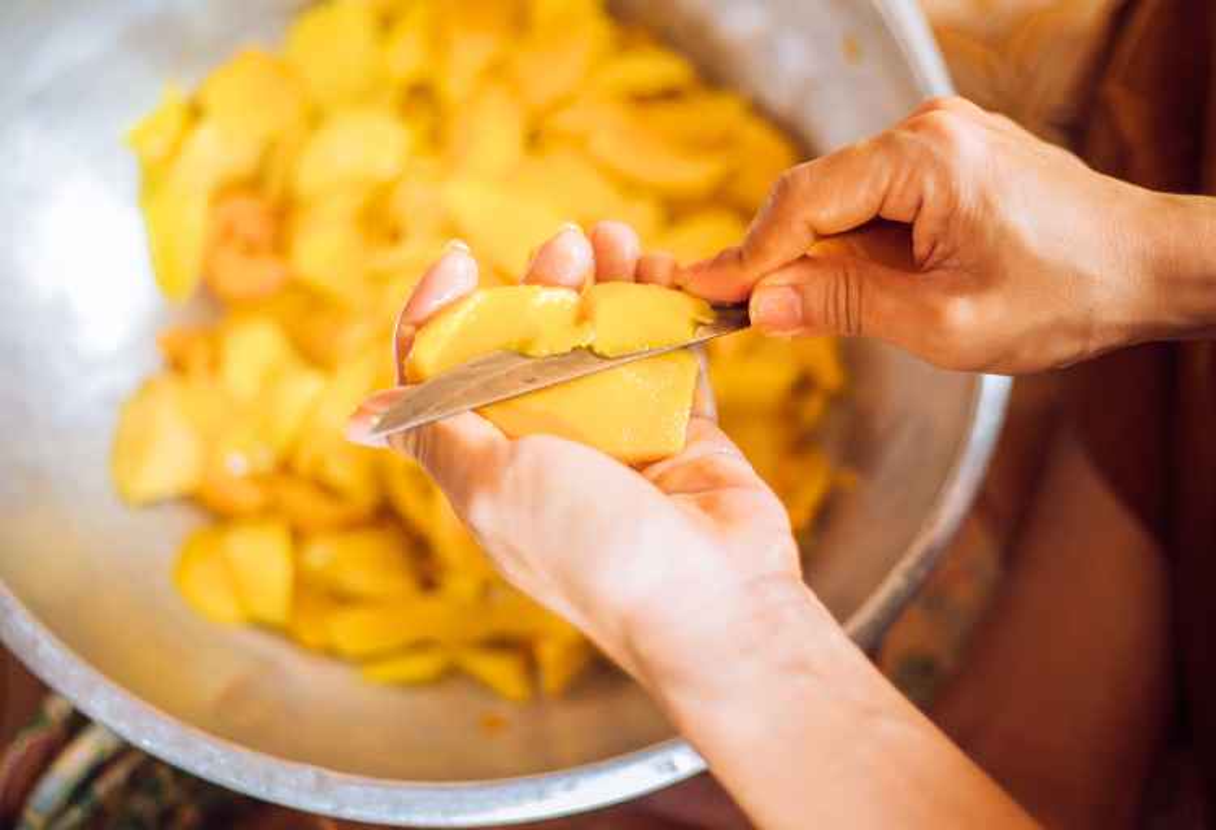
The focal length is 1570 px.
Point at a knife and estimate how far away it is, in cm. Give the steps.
Pixel: (521, 378)
Edges: (375, 423), (745, 320)
Size in the image = √((745 − 375)² + (423 − 320)²) = 384 px
Physical size ≈ 10.7 cm
Depth = focal length × physical size ÷ size in the image = 1570 × 10.7 ÷ 384 = 43.7 cm
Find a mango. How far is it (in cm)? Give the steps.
Pixel: (568, 325)
Edges: (419, 331), (694, 383)
Size in the image = √((694 − 419)² + (383 − 331)²) = 280 px
Physical size ≈ 8.2 cm
Depth = focal length × physical size ÷ size in the image = 1570 × 8.2 ÷ 280 = 46.0 cm
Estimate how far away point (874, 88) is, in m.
0.590
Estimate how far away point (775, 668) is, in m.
0.396
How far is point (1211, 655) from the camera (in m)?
0.611
